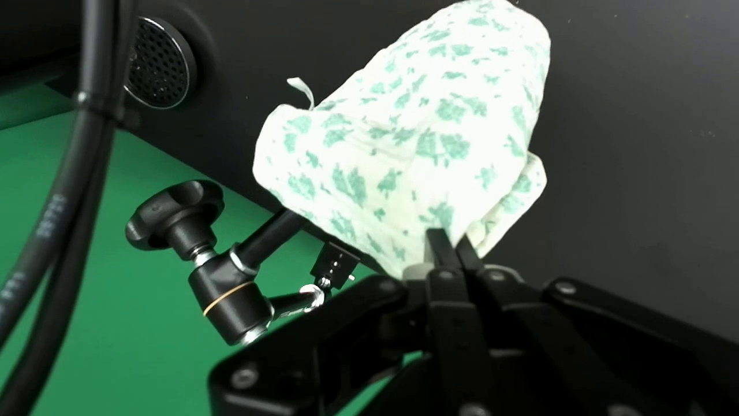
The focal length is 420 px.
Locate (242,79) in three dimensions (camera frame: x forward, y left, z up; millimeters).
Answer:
(456, 140, 141)

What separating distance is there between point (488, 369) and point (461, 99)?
0.386 ft

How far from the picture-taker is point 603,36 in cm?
36.2

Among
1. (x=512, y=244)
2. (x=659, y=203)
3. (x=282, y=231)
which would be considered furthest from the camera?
(x=512, y=244)

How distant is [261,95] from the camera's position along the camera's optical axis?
1.516 feet

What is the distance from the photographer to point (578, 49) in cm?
37.2

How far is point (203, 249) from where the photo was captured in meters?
0.308

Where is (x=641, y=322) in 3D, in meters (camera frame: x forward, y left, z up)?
(0.105, -0.067, -0.028)

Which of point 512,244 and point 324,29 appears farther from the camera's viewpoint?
point 512,244

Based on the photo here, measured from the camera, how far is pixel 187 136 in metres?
0.514

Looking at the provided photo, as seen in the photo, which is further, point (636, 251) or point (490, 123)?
point (636, 251)

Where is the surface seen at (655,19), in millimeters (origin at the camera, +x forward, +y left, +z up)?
(348, -233, 156)

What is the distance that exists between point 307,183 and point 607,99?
0.336 metres

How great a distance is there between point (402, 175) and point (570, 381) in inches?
3.89

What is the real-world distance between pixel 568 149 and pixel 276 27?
1.029 ft

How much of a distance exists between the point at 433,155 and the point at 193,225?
0.212m

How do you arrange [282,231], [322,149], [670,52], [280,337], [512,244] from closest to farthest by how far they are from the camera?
[280,337] < [322,149] < [282,231] < [670,52] < [512,244]

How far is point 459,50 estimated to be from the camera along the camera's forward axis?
180mm

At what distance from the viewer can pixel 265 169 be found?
18.2 cm

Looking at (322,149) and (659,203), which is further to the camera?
(659,203)

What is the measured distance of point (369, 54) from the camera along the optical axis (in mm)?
412

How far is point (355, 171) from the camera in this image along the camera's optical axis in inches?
6.50

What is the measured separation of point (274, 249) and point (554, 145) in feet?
0.963
